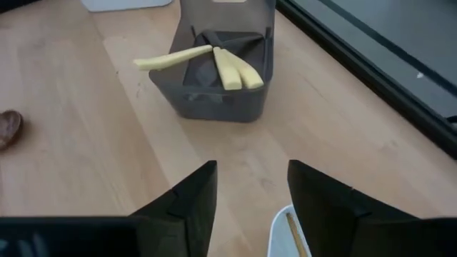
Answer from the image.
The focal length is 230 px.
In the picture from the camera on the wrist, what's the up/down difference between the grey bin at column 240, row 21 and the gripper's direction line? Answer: 0.090 m up
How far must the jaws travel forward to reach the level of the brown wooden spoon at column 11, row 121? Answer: 0.201 m
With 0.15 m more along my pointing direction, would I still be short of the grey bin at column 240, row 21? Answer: yes
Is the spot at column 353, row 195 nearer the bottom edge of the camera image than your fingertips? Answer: yes
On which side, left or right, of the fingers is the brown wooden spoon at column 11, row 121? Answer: left
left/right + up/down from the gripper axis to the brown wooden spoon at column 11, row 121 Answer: 0.311 m left / 0.043 m down
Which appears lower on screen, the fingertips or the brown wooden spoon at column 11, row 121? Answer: the fingertips
